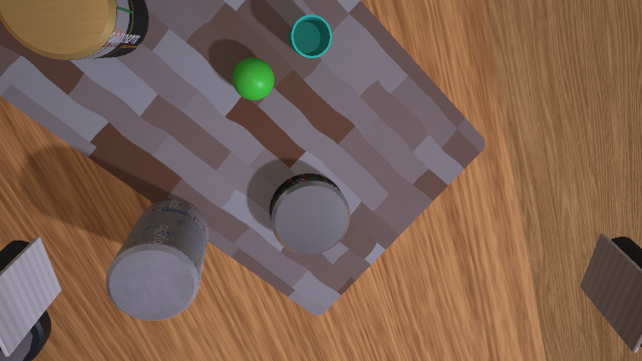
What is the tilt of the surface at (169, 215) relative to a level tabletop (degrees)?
90 deg.
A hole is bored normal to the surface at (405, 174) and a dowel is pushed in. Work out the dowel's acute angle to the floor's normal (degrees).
0 deg.
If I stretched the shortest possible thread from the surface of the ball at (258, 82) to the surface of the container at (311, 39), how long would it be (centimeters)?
2.8 cm.
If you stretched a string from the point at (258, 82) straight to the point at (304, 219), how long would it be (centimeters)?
14.6 cm.
